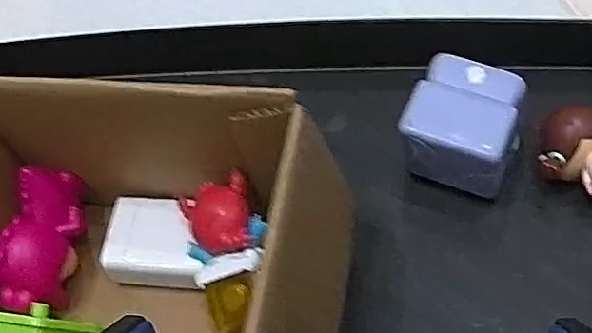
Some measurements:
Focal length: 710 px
Q1. I'd like the distance from the camera to the red figurine at pixel (x=219, y=219). (Unit: cm) Roughly is fine. Digits only.
A1. 27

Q2. dist the red figurine at pixel (x=219, y=219) to the open cardboard box at pixel (x=300, y=233)? (Unit: cm) Roughly is fine. Digits only.
A2. 6

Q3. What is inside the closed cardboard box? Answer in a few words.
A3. The box is open, with toys inside.

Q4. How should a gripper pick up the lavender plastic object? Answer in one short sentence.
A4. Grip it firmly across two opposite sides of its body and lift it straight up.

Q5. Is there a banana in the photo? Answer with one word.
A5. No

Q6. Looking at the picture, what's the actual width of the lavender plastic case at pixel (x=461, y=128)? (Unit: cm) Roughly is fine. Digits only.
A6. 5

